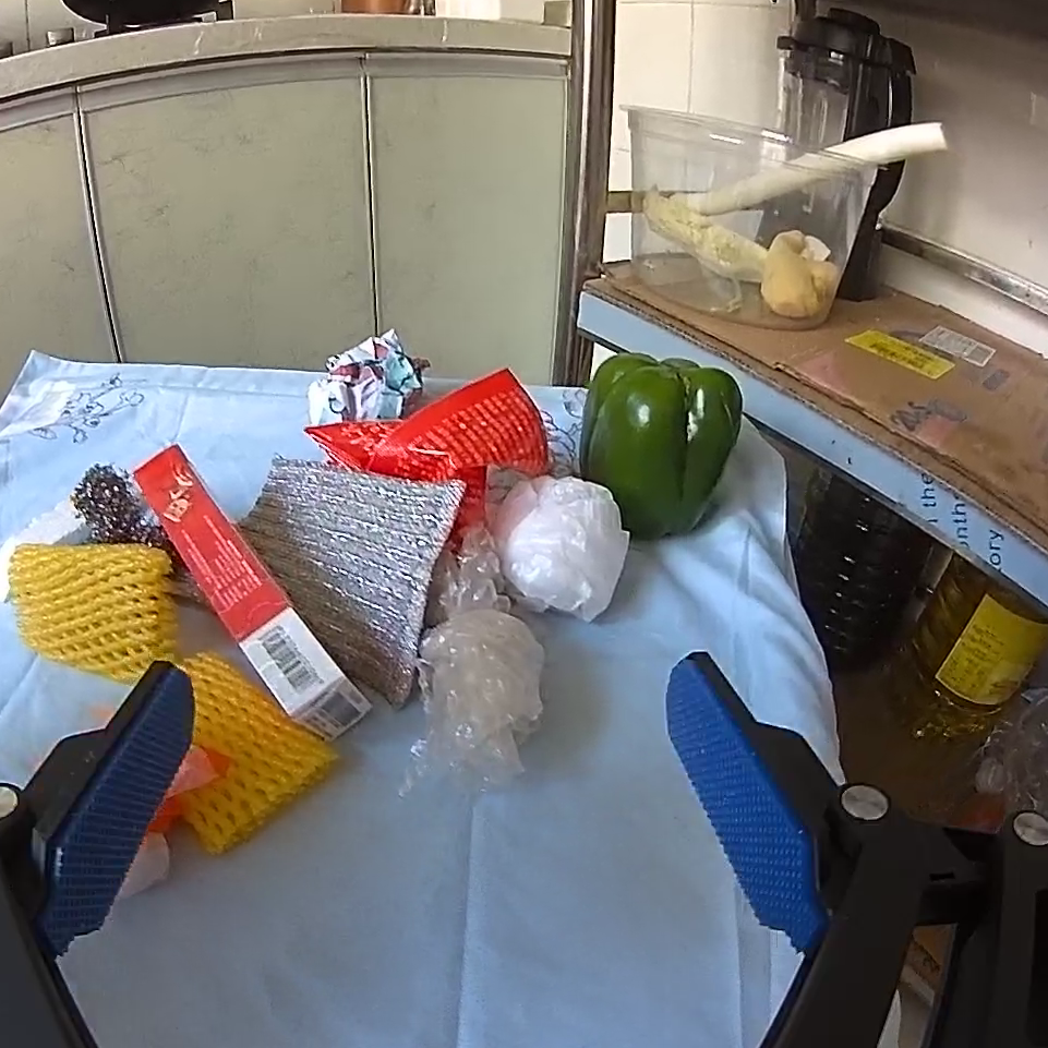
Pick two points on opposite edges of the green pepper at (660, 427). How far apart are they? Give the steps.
True size ≈ 8.6 cm
Endpoints: (646, 537), (670, 359)
Apparent size = √((670 − 646)² + (537 − 359)²) = 180 px
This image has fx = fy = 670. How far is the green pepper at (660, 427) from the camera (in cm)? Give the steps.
Depth = focal length × true size / apparent size = 670 × 8.6 / 180 = 32.0 cm
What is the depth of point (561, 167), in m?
1.040
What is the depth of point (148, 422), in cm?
41.7
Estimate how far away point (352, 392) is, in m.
0.374
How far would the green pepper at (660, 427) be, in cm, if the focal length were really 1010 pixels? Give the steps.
Depth = focal length × true size / apparent size = 1010 × 8.6 / 180 = 48.3 cm
